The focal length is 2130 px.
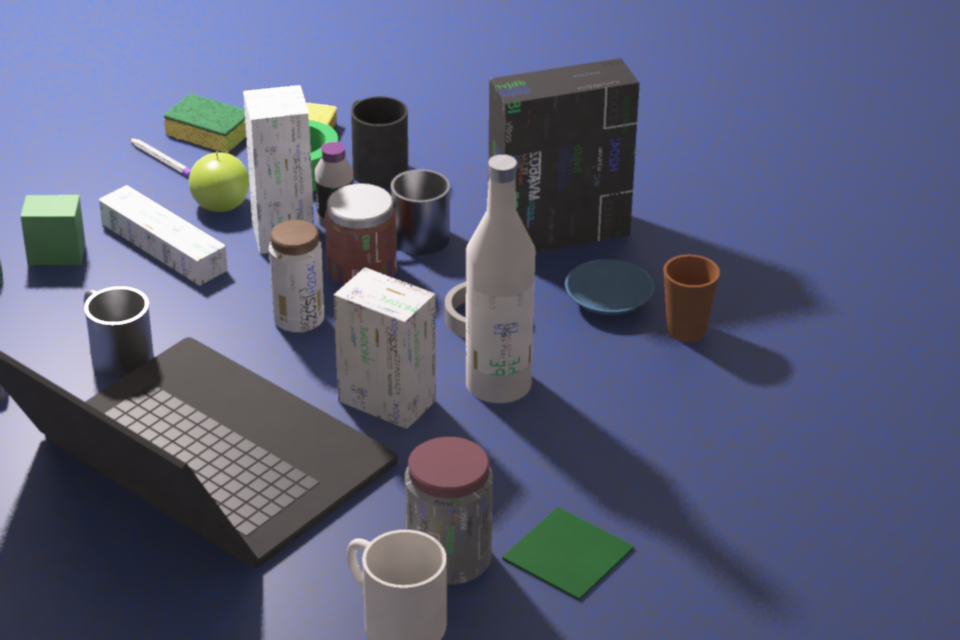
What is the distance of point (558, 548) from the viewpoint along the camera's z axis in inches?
87.81

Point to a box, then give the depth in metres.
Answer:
(385, 347), 2.337 metres

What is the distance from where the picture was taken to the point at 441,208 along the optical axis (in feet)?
8.64

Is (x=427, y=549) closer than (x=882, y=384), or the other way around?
(x=427, y=549)

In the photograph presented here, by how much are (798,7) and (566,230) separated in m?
0.73

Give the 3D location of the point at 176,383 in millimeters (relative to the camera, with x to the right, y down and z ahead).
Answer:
(-347, 73, 2433)

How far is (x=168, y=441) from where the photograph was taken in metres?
2.35

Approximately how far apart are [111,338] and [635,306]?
61.8 centimetres

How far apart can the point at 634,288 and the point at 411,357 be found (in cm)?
37.8

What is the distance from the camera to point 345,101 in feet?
9.70

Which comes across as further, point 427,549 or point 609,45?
point 609,45

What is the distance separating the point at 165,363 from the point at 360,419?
24.5 cm

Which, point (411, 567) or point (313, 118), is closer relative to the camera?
point (411, 567)

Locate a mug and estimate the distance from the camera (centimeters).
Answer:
(379, 140), 273.8 centimeters

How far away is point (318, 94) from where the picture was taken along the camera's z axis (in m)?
2.97

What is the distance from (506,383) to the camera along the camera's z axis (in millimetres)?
2413

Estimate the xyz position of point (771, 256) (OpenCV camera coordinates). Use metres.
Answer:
(0.365, -0.080, 2.666)

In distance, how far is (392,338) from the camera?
232.4cm

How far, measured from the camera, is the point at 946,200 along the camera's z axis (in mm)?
2771
